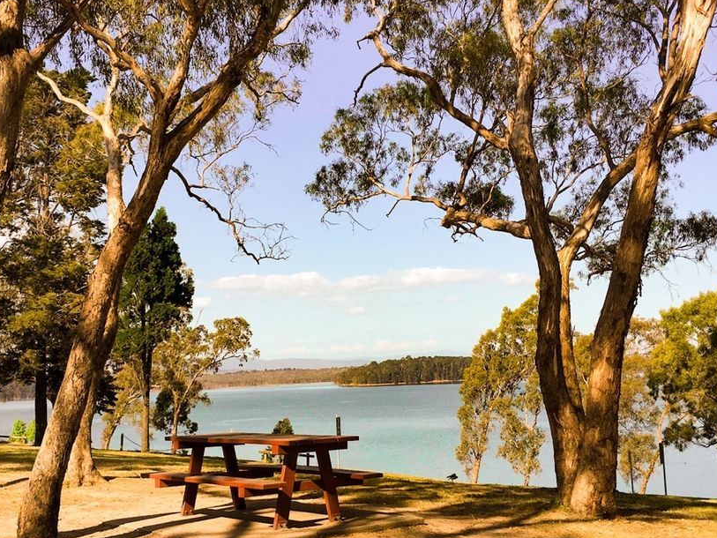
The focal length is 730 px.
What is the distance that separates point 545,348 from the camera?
352 inches

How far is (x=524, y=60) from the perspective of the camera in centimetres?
985

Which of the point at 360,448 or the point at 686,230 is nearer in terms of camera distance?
the point at 686,230

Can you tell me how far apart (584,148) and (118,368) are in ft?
71.7

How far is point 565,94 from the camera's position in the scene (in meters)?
14.2

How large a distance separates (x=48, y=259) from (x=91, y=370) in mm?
19563

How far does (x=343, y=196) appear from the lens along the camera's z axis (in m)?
14.3

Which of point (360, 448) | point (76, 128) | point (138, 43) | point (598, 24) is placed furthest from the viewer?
point (360, 448)

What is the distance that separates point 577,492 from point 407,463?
36.7 m

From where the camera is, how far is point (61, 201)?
79.6 feet

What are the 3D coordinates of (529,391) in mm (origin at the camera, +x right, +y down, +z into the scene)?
(6701, 4843, 29278)

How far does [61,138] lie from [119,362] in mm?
8770

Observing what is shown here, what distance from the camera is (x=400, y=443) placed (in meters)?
56.9

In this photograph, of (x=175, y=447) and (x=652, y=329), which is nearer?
(x=175, y=447)

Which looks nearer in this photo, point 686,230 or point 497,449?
point 686,230

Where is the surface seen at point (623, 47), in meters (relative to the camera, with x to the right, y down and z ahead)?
(4.63, -3.88, 13.44)

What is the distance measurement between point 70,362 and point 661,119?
6.66m

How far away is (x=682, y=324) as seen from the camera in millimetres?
23076

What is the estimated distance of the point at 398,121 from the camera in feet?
46.8

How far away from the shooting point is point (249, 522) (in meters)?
7.09

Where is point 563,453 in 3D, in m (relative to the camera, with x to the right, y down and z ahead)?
(2.38, 2.16, 8.65)

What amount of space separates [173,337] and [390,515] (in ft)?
71.9

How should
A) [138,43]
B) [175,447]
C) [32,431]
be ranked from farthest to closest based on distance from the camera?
1. [32,431]
2. [138,43]
3. [175,447]
